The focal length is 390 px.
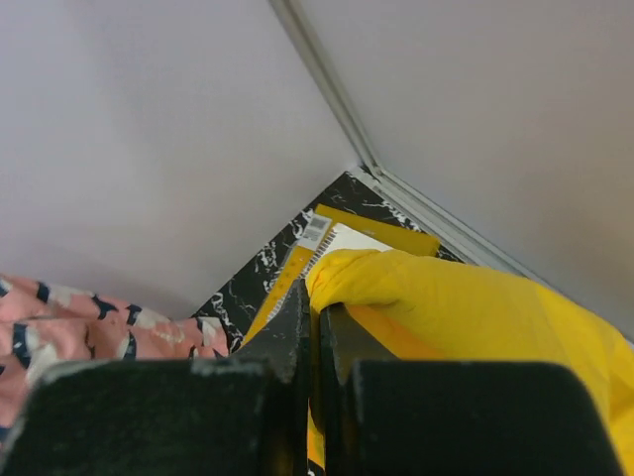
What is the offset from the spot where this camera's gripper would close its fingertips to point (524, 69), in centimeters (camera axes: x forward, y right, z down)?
(15.0, 16.0, -15.3)

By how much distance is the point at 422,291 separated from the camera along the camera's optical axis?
0.466 feet

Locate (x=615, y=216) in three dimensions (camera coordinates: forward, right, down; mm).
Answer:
(340, 261, -23)

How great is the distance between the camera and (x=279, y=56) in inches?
23.42

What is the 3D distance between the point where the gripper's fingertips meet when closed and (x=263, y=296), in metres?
0.616

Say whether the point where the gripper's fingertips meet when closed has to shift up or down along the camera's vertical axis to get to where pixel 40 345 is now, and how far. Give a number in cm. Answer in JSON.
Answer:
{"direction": "down", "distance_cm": 9.5}

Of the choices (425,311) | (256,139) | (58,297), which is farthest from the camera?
(256,139)

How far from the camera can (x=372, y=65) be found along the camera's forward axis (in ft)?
1.603

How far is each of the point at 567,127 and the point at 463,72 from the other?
106 millimetres

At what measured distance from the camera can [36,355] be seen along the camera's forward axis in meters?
0.421

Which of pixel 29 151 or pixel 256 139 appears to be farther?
pixel 256 139

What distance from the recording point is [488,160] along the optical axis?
1.438 ft

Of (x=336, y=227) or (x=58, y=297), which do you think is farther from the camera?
(x=336, y=227)

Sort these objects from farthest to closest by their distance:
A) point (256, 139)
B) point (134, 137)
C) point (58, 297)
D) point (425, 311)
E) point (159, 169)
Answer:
point (256, 139) > point (159, 169) > point (134, 137) > point (58, 297) > point (425, 311)

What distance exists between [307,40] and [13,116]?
1.304ft

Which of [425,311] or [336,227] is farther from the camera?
[336,227]

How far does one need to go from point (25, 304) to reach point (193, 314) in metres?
0.396

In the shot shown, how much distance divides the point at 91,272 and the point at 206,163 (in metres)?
0.259

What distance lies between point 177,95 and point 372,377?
1.953 ft

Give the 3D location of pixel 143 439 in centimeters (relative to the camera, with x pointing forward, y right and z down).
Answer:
(3.0, -1.4, 1.5)

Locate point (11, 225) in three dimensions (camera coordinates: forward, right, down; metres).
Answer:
(0.523, -0.422, -0.023)

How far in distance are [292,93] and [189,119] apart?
0.577ft

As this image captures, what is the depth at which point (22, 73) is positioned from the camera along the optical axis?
442mm

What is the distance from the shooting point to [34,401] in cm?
3.2

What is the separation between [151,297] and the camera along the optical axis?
72.5 centimetres

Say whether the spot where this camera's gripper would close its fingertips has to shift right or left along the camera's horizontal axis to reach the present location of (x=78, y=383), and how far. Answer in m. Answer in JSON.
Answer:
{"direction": "left", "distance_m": 0.019}

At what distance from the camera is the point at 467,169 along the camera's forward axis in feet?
1.627
